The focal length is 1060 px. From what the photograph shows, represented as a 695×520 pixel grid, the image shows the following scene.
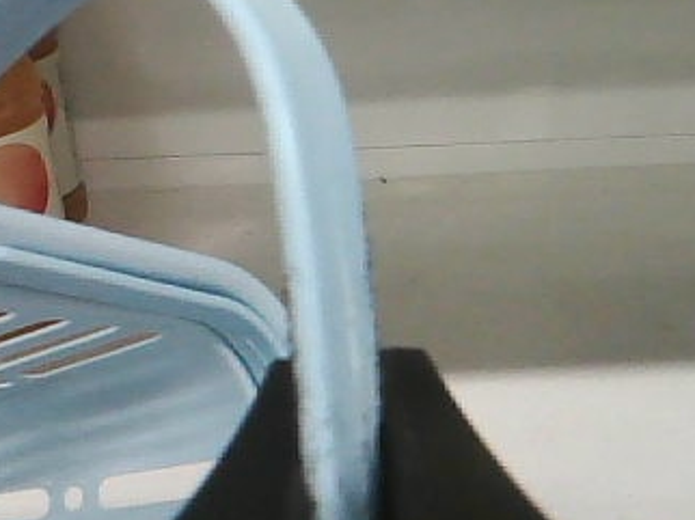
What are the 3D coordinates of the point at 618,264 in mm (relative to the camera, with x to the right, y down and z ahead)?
(139, 2, 552)

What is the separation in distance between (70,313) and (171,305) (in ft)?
0.071

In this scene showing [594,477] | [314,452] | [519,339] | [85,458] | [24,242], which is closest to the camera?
[314,452]

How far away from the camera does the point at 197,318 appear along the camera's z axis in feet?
0.806

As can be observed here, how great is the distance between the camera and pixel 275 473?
9.2cm

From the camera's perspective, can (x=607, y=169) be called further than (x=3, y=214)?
Yes

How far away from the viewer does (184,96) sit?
0.619 metres

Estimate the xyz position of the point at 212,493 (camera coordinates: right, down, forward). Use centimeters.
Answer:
(-1.1, 1.9, 8.9)

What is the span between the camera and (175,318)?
9.62 inches

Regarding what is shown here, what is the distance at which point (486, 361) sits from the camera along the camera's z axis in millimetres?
481

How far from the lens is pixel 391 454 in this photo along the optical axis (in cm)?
9.7

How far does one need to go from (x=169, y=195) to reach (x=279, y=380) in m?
0.515

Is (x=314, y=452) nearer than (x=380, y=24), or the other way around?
(x=314, y=452)

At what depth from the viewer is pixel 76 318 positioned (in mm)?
237

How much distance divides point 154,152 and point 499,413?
0.279 metres

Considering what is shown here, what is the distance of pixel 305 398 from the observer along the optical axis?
4.06 inches

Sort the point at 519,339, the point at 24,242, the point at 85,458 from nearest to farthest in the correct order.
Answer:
the point at 24,242, the point at 85,458, the point at 519,339

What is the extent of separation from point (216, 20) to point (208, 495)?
53.1 centimetres

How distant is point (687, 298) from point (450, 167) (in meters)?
0.175

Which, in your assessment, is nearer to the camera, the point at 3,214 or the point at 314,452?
the point at 314,452

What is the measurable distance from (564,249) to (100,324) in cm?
36.4

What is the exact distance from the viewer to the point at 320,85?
0.104 meters

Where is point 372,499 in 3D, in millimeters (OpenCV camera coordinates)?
(2, 20, 95)
